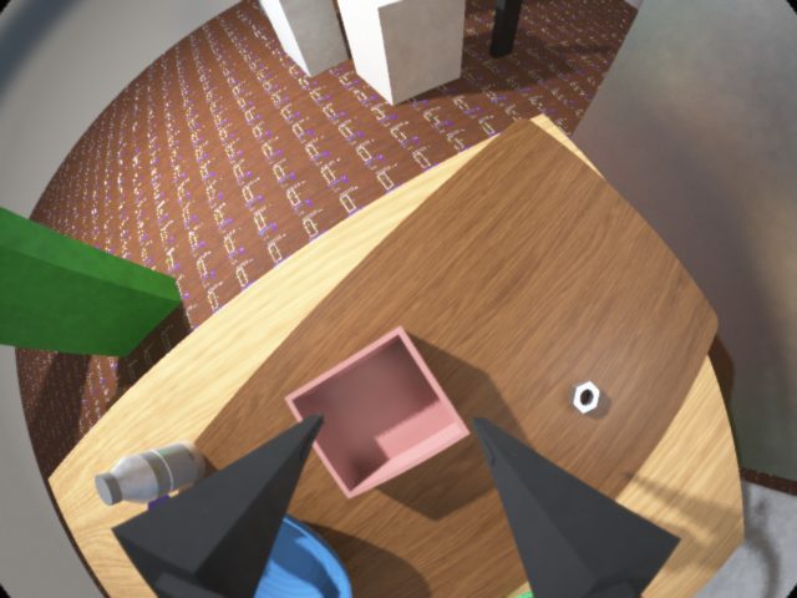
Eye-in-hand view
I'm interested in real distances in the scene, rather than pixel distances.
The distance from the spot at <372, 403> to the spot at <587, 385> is 7.7 inches.
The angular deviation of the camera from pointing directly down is 12 deg.
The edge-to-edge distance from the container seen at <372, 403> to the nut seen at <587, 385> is 4.0 inches.
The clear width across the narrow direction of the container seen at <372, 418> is 3.5 inches.
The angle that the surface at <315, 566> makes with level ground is 3 deg.
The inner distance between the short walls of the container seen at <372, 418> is 4.0 inches.
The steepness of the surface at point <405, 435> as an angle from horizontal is 0 deg.
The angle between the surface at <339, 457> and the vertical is 1 deg.
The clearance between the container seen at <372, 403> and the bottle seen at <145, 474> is 6.4 inches.
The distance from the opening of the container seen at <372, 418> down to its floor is 1.5 inches.
